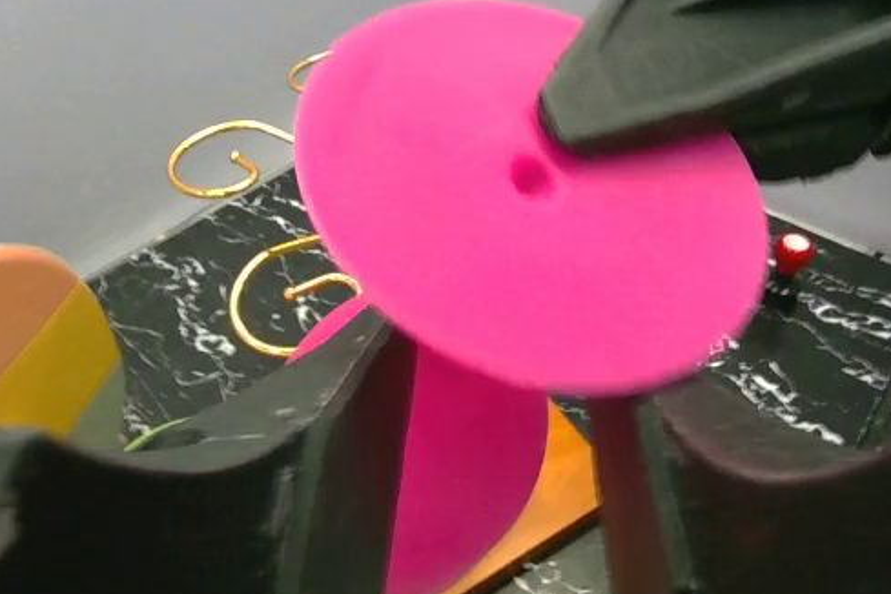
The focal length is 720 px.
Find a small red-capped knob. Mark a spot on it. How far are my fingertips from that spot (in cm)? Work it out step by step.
Where the fingertips would meet: at (495, 309), depth ≈ 14.9 cm
Small red-capped knob: at (795, 250), depth ≈ 68.5 cm
Ahead = object depth - fingertip depth = 68.5 - 14.9 = 53.6 cm
Right of the fingertips ≈ 28.2 cm
Down from the fingertips ≈ 1.2 cm
Straight-line distance = sqrt(ahead^2 + right^2 + down^2) = sqrt(53.6^2 + 28.2^2 + 1.2^2) = 60.6 cm
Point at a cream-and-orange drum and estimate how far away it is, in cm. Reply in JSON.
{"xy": [26, 345], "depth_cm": 44.9}
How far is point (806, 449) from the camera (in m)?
0.072
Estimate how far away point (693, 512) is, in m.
0.063
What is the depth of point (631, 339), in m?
0.093
